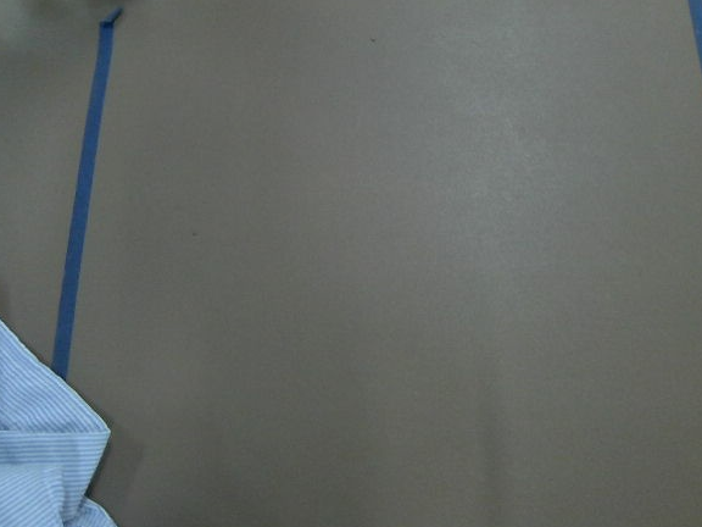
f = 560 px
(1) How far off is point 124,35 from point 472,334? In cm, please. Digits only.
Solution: 31.0
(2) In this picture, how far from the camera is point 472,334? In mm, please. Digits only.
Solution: 316
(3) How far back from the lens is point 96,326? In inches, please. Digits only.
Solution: 13.1
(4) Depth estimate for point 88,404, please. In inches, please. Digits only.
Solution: 12.6
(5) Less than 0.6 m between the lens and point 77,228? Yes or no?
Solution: Yes
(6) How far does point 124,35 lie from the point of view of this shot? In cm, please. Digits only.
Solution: 39.5
